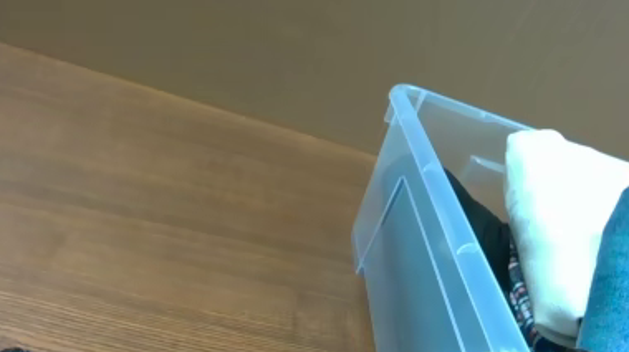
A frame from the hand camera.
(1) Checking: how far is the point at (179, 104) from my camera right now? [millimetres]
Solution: 577
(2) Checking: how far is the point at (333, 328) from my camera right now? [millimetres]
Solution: 363
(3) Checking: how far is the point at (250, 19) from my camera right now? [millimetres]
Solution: 558
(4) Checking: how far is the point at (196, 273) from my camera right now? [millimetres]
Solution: 360
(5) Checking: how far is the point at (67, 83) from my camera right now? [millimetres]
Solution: 531
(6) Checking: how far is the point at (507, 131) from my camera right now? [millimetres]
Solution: 456
